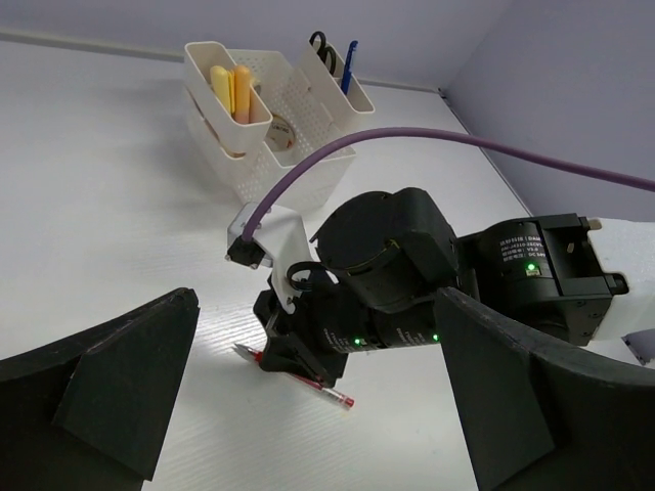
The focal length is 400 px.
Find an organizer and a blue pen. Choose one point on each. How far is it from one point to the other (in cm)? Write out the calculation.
Organizer: at (301, 94), depth ≈ 53.6 cm
Blue pen: at (353, 43), depth ≈ 49.8 cm
Offset across the image ≈ 8.4 cm
Depth offset = 53.6 - 49.8 = 3.8 cm
Total distance = sqrt(offset across the image^2 + depth offset^2) = sqrt(8.4^2 + 3.8^2) = 9.2 cm
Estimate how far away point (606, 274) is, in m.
0.221
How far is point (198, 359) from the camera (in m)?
0.372
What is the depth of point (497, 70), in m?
0.890
